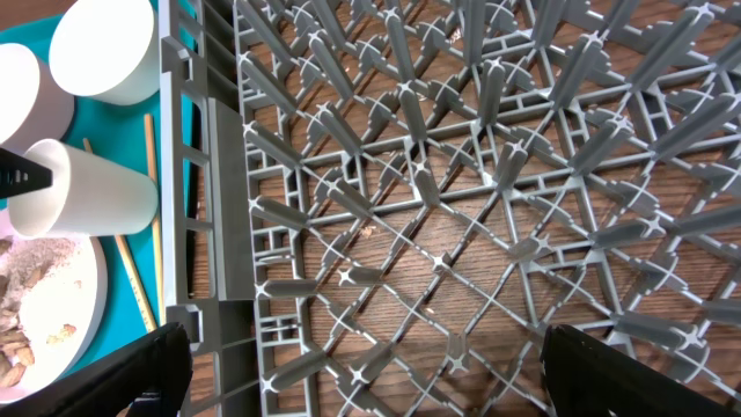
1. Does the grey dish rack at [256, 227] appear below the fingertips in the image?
No.
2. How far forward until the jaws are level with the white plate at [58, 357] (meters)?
Approx. 0.182 meters.
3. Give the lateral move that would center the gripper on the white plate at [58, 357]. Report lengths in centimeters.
I'd say 28.8 centimeters to the left.
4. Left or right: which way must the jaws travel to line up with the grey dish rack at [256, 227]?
I'm going with left.
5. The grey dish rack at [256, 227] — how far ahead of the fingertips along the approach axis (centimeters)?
The grey dish rack at [256, 227] is 20.9 centimeters ahead.
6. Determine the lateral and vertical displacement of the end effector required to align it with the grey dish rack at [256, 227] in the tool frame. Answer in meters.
In gripper coordinates, pointing the fingers straight at the grey dish rack at [256, 227] calls for a shift of 0.095 meters to the left and 0.076 meters down.
